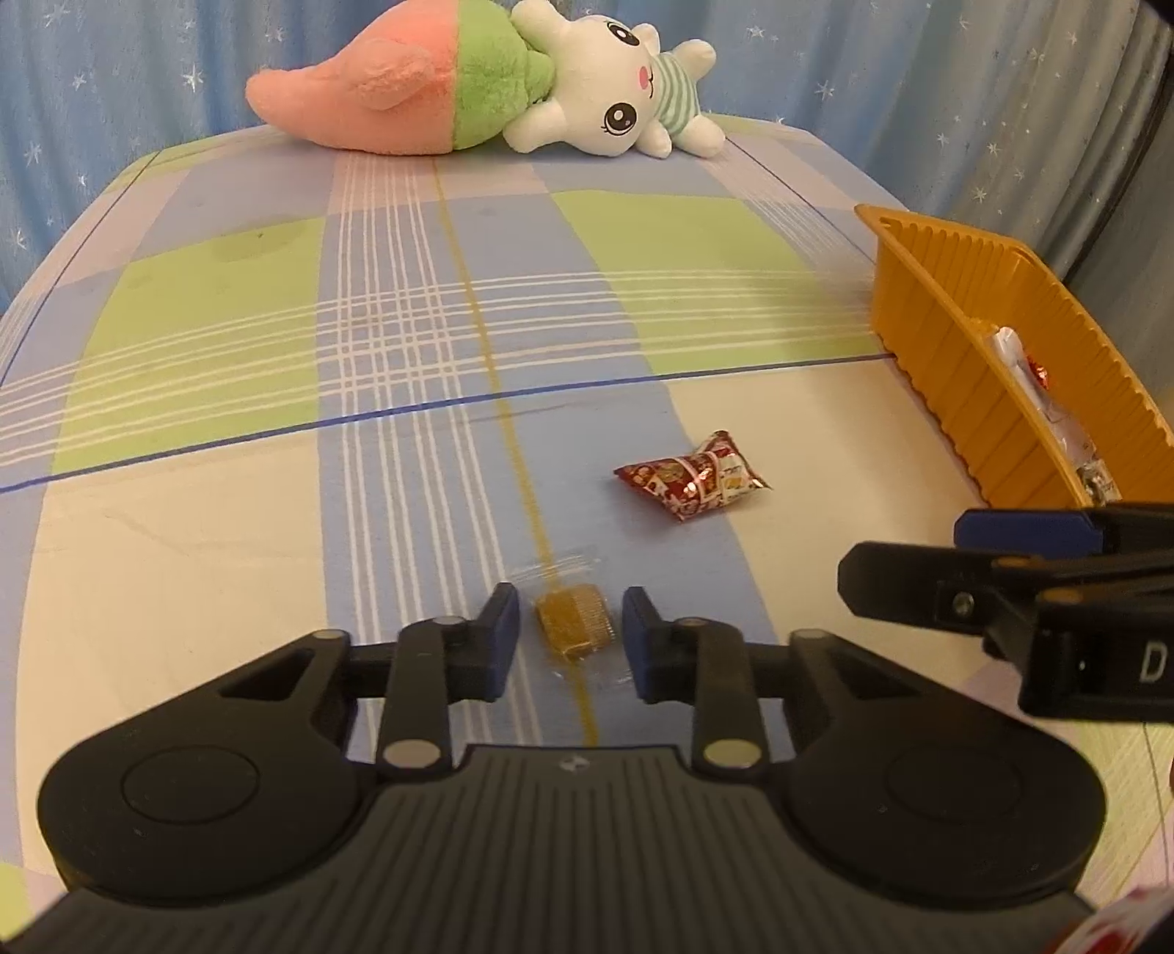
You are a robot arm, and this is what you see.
- If the photo were rotated 180 degrees, which side would the checked cloth at 221,514 end up on, right or left? Format: JSON
- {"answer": "right"}
- Say someone nudges the checked cloth at 221,514 straight toward the middle of the picture. Would it slide right or left? Format: JSON
- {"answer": "right"}
